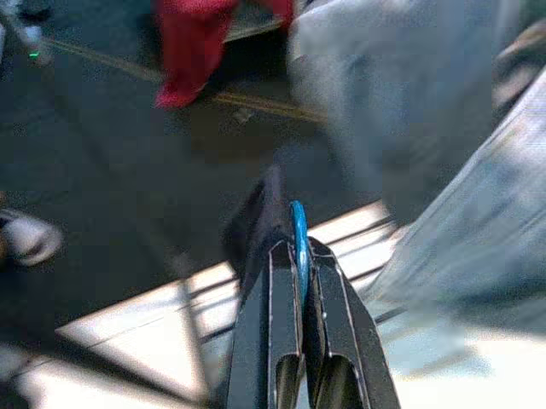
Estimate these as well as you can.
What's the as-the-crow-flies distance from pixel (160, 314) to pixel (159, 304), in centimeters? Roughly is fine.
About 3 cm, straight-line.
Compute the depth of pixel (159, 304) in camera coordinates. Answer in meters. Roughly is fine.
Looks like 0.84 m.
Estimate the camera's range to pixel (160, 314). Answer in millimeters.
That's 827 mm.
